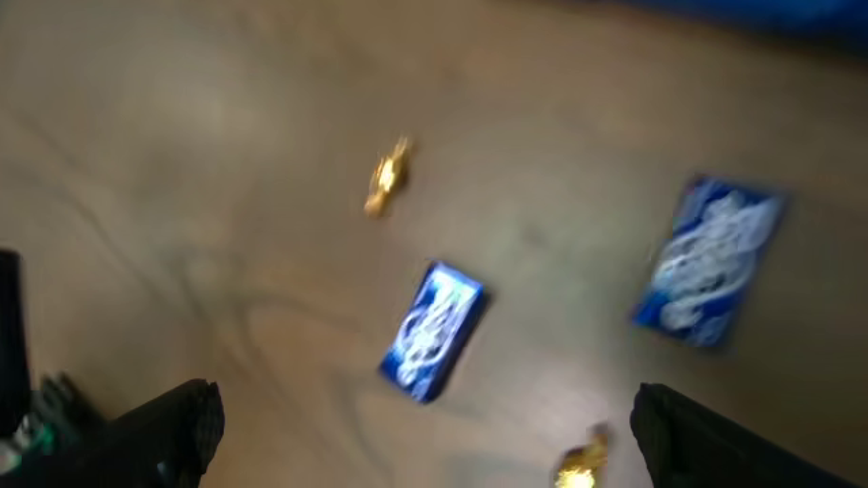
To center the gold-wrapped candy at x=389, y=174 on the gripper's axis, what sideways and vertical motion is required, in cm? left: 3.1 and down: 2.1
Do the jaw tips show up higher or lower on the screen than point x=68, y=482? higher
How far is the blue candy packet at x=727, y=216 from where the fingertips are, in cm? 17.6
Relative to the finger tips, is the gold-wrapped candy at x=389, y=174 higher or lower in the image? higher
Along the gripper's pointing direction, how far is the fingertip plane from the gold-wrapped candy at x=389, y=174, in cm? 20.5
